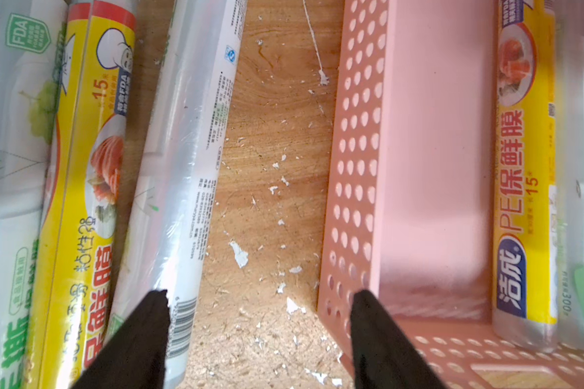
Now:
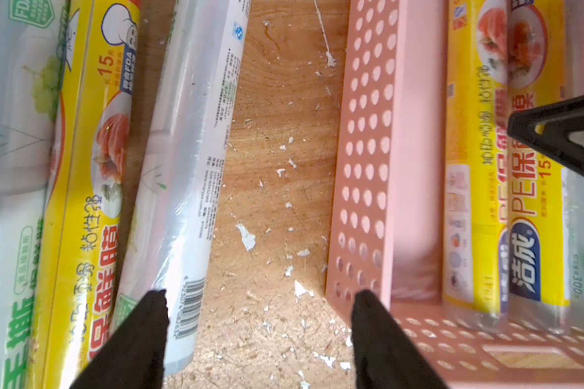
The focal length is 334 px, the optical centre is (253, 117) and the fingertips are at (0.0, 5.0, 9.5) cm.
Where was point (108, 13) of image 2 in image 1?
[103, 38]
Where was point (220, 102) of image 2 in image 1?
[212, 124]
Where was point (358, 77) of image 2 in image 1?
[350, 97]
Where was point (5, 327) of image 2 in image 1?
[0, 347]
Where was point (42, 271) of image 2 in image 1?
[37, 291]
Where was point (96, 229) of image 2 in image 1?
[90, 250]
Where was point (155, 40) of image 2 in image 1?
[150, 61]
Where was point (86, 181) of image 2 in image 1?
[80, 203]
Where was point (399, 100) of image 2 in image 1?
[386, 123]
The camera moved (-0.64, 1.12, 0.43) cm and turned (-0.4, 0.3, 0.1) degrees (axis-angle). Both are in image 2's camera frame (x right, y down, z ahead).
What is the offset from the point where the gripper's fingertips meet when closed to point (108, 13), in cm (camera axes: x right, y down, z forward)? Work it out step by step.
In image 1: (103, 38)
Lens distortion: small, but non-square pixels can throw off triangulation
Depth ≈ 19.5 cm
Right of the camera ≈ -8.5 cm
Down from the camera ≈ -5.7 cm
From the fingertips = (right, down, depth) − fingertips = (-8.5, -5.7, 19.5) − (0.0, 5.0, 9.5) = (-8.5, -10.7, 10.0) cm
Between the fingers? no
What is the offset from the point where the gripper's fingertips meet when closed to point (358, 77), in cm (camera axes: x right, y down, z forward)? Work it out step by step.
In image 1: (350, 97)
Lens distortion: small, but non-square pixels can throw off triangulation
Depth ≈ 23.4 cm
Right of the camera ≈ 7.4 cm
Down from the camera ≈ -2.6 cm
From the fingertips = (right, down, depth) − fingertips = (7.4, -2.6, 23.4) − (0.0, 5.0, 9.5) = (7.4, -7.6, 13.9) cm
Between the fingers? no
